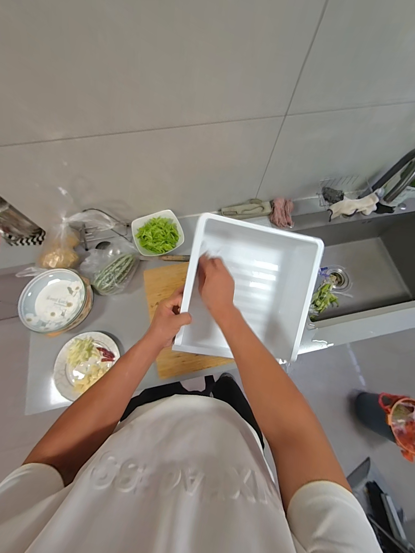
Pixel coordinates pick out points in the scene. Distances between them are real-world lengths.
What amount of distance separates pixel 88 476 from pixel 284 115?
2.644 feet

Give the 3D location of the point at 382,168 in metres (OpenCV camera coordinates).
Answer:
(0.709, -0.437, 0.844)

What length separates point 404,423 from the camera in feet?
3.886

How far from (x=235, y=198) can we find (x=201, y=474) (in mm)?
790

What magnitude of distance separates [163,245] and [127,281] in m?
0.176

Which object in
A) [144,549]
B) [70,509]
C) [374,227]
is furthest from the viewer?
[374,227]

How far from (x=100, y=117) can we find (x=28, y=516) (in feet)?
2.232

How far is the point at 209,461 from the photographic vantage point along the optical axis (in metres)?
0.309

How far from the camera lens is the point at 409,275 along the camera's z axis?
1053 millimetres

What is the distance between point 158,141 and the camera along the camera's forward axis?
592mm

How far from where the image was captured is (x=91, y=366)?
65.8 cm

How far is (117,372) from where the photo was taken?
0.408 metres

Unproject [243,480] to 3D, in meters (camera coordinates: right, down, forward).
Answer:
(0.045, 0.258, 0.265)

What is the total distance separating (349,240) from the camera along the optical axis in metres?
1.146

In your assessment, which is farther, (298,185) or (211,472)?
(298,185)

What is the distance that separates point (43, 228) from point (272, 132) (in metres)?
0.844

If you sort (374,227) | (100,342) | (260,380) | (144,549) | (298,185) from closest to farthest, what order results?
1. (144,549)
2. (260,380)
3. (100,342)
4. (298,185)
5. (374,227)

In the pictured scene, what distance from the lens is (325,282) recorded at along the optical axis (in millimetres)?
1011

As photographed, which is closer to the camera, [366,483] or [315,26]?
[315,26]

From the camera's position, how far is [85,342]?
0.669m

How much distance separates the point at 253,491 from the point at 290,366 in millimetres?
1361

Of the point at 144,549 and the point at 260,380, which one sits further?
the point at 260,380

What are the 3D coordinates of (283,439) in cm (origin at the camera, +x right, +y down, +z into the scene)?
(12.0, 25.6, 32.9)
